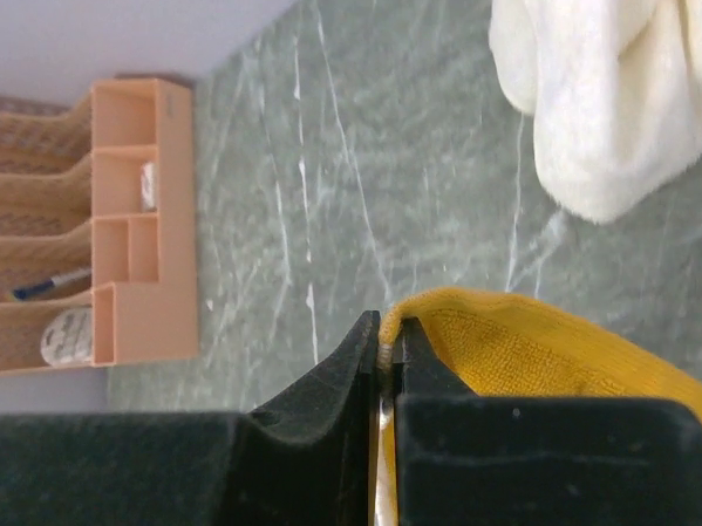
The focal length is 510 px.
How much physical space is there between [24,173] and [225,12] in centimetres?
41.8

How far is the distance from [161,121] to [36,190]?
0.753ft

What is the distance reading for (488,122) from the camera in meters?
0.326

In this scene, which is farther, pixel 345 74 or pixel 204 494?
pixel 345 74

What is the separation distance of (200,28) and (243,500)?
0.590 metres

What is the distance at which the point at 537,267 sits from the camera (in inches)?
11.58

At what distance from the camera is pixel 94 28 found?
549 millimetres

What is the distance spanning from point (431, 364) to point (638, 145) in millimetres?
179

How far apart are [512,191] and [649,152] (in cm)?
10.0

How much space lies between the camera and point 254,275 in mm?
521

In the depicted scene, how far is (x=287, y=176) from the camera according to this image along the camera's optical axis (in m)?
0.488

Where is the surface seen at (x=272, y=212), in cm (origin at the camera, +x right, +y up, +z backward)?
(-7.4, 4.8, -50.3)

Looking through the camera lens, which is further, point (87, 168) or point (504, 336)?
point (87, 168)

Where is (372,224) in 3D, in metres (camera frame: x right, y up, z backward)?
(0.018, 0.030, -0.402)

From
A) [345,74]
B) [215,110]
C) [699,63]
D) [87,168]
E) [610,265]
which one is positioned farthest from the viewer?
[87,168]

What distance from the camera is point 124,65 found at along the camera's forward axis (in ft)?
2.022

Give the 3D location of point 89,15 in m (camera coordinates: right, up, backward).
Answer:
(-0.254, 0.243, -0.529)

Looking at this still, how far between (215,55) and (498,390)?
54.7cm

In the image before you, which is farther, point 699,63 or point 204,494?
point 699,63

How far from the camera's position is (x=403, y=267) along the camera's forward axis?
37.4 cm

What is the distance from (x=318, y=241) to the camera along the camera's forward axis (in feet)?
1.475

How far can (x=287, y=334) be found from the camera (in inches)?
18.74

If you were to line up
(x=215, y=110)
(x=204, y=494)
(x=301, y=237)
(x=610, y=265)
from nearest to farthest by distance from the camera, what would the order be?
(x=204, y=494)
(x=610, y=265)
(x=301, y=237)
(x=215, y=110)
